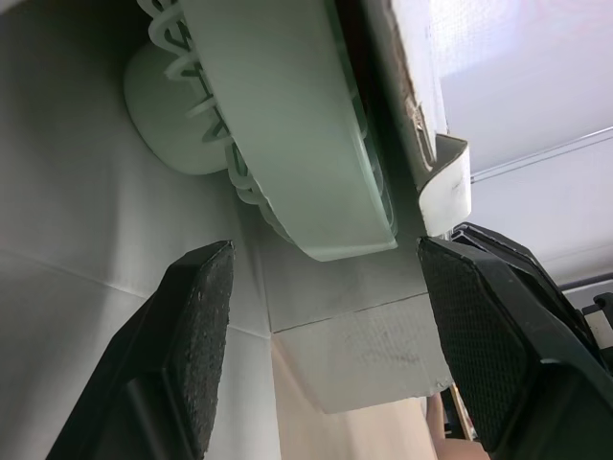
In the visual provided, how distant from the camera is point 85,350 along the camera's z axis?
86mm

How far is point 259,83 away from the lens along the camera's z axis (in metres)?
0.07

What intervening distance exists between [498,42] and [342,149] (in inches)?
30.54

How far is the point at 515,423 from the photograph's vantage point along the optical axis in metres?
0.06

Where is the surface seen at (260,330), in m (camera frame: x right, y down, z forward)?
(-0.023, 0.048, 0.180)

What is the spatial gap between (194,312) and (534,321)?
0.06 meters

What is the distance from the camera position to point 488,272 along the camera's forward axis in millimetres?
72

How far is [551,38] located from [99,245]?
0.84 metres

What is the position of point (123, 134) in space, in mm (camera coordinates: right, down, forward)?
(-59, -30, 120)

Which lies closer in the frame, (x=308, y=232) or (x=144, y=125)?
(x=308, y=232)

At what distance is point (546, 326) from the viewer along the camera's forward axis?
0.06 metres

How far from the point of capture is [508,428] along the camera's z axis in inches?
2.47

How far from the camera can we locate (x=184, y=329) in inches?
2.48

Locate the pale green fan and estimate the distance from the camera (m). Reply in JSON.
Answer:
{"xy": [288, 126], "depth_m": 0.073}

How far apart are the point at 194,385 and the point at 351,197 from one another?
4.9 cm

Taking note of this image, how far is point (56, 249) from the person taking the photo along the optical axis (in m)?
0.09

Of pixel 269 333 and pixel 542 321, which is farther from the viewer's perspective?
pixel 269 333

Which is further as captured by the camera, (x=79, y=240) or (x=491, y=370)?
(x=79, y=240)
